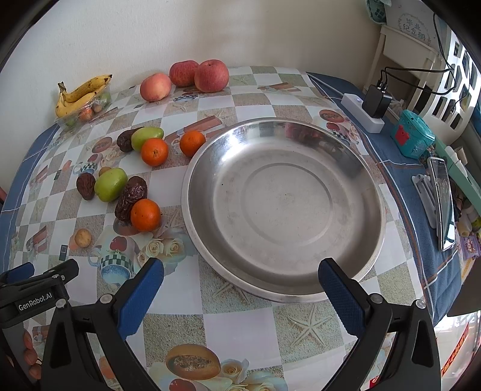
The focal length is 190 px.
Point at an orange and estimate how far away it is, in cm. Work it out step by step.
Position in the image: (192, 140)
Opposite edges: (182, 152), (200, 131)
Span in pixels = sqrt((200 - 182)**2 + (152 - 131)**2) = 28 px
Physical span ~ 3.6 cm
Distance = focal length * physical span / span in pixels = 190 * 3.6 / 28 = 24.4 cm
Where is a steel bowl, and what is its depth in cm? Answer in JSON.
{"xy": [276, 197], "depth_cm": 21.8}
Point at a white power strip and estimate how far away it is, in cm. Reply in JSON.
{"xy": [353, 103], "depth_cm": 30.9}
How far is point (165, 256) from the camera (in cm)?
18.2
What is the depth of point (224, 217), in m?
0.204
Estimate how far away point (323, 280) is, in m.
0.097
